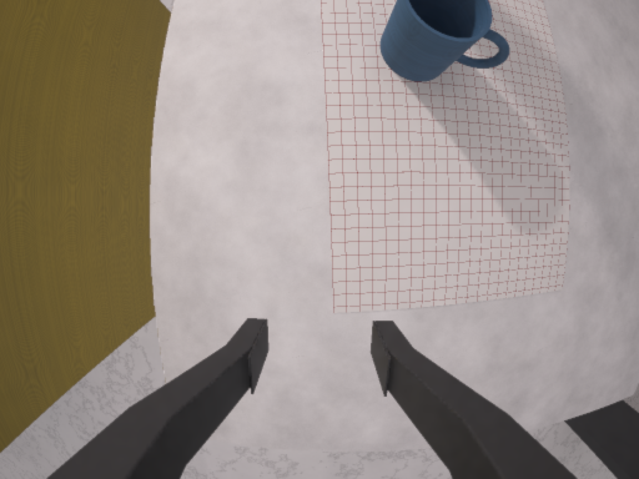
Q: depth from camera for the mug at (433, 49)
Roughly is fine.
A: 20 cm
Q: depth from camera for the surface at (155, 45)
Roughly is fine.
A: 58 cm
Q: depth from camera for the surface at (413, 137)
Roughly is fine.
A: 28 cm
